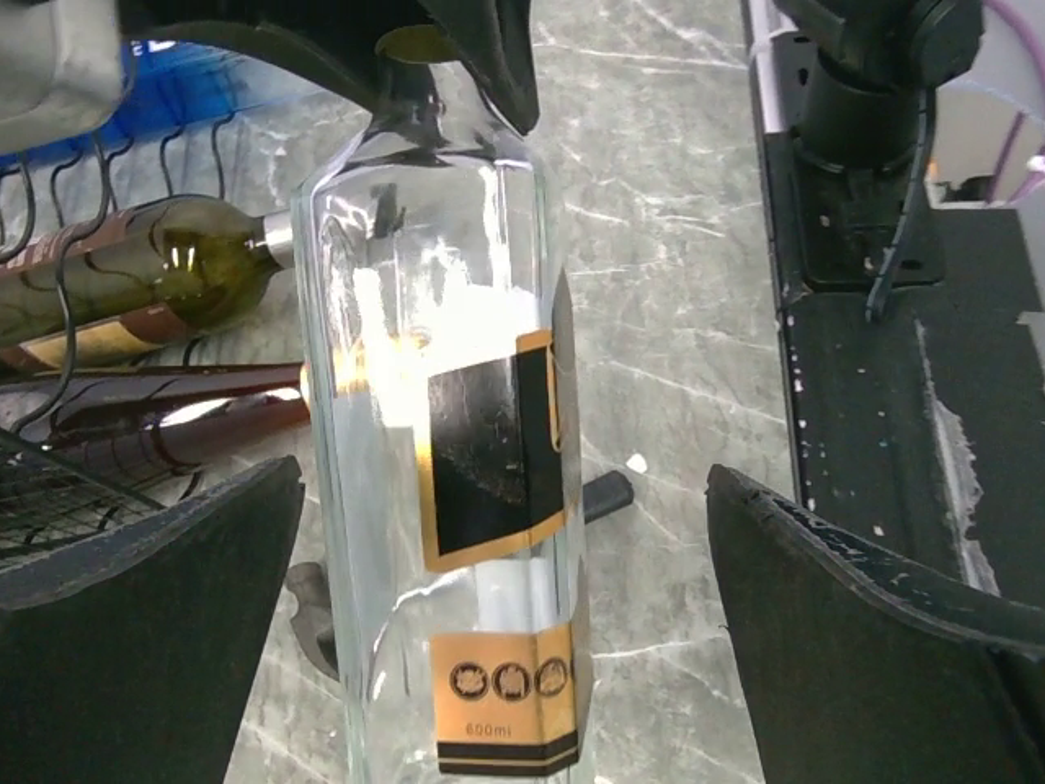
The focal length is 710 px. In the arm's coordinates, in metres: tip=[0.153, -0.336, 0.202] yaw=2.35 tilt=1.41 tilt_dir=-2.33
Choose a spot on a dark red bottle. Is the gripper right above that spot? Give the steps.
Dark red bottle: pixel (175, 407)
Going straight down, the gripper lands at: (510, 496)
Error right in the picture ≈ -0.185 m
Error up in the picture ≈ 0.099 m
Picture right, in the arm's axes = (cos(yaw), sin(yaw)) = (cos(2.35), sin(2.35)) = (-0.703, 0.711)
Picture up, in the arm's axes = (-sin(yaw), cos(yaw)) = (-0.711, -0.703)
Move = error right × picture right + error up × picture up = -0.185 × (-0.703, 0.711) + 0.099 × (-0.711, -0.703) = (0.060, -0.201) m
Goal = tip + move = (0.153, -0.336) + (0.060, -0.201) = (0.213, -0.537) m
Length of the move = √(0.060² + (-0.201)²) = 0.210 m
Lined up (within 0.02 m)? 0.210 ≥ 0.02, so no
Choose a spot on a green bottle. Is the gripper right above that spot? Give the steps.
Green bottle: pixel (85, 286)
Going straight down, the gripper lands at: (510, 496)
Error right in the picture ≈ -0.241 m
Error up in the picture ≈ 0.163 m
Picture right, in the arm's axes = (cos(yaw), sin(yaw)) = (cos(2.35), sin(2.35)) = (-0.703, 0.711)
Picture up, in the arm's axes = (-sin(yaw), cos(yaw)) = (-0.711, -0.703)
Move = error right × picture right + error up × picture up = -0.241 × (-0.703, 0.711) + 0.163 × (-0.711, -0.703) = (0.054, -0.286) m
Goal = tip + move = (0.153, -0.336) + (0.054, -0.286) = (0.207, -0.622) m
Length of the move = √(0.054² + (-0.286)²) = 0.291 m
Lined up (within 0.02 m)? 0.291 ≥ 0.02, so no
